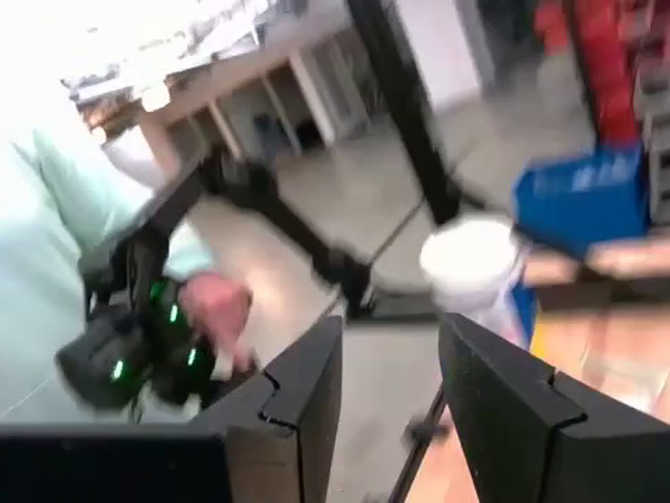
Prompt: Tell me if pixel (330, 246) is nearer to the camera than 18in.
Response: no

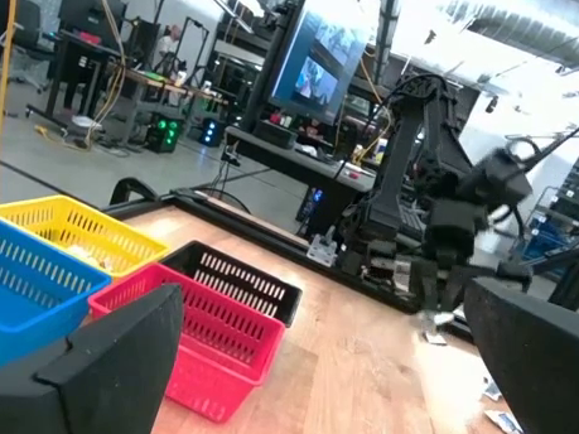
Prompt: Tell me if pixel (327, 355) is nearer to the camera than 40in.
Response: yes

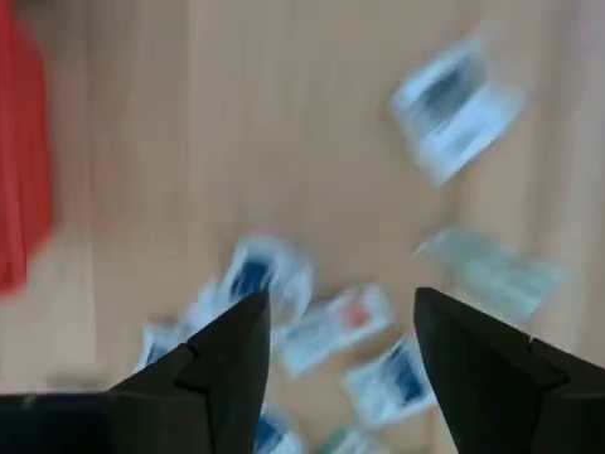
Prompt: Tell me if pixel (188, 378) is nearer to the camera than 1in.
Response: no

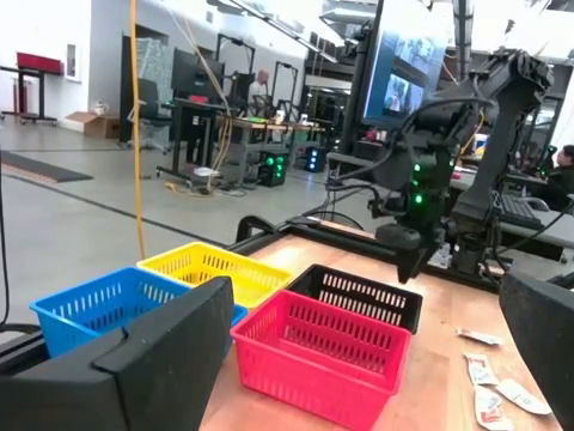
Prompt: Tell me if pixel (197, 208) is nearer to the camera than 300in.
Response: yes

